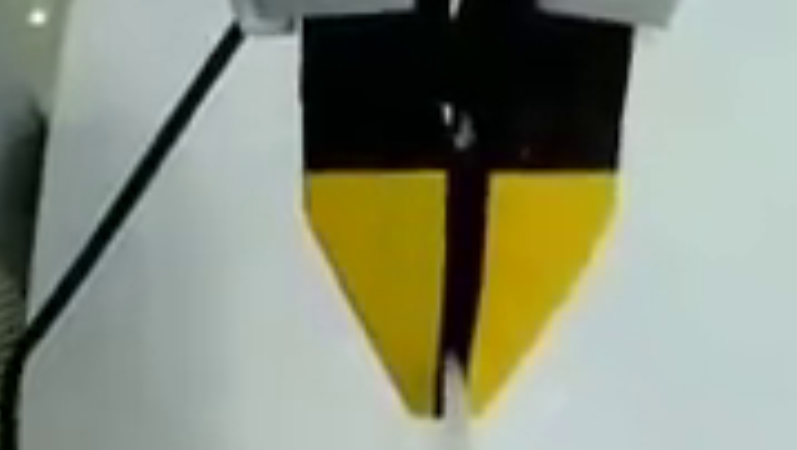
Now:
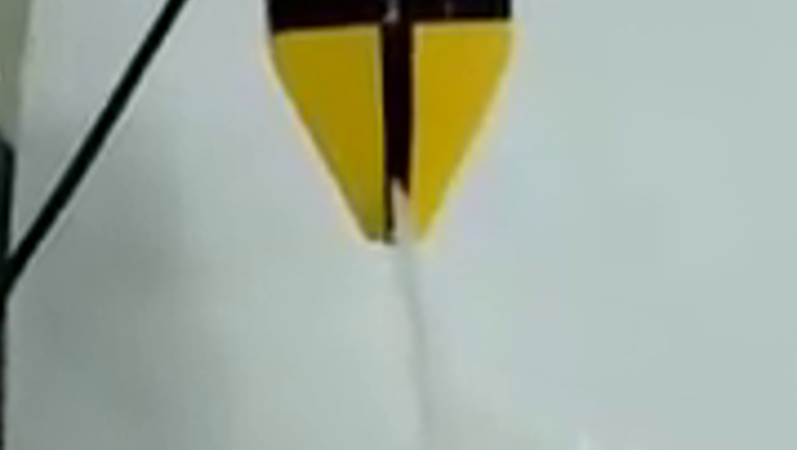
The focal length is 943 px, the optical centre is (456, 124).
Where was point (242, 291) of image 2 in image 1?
[275, 276]
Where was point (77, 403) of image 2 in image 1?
[93, 383]
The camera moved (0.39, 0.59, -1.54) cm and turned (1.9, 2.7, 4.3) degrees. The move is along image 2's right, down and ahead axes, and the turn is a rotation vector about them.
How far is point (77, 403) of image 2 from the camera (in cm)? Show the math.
Match in image 1: (93, 383)
Lens distortion: too large to triangulate
Estimated depth ≈ 23.1 cm
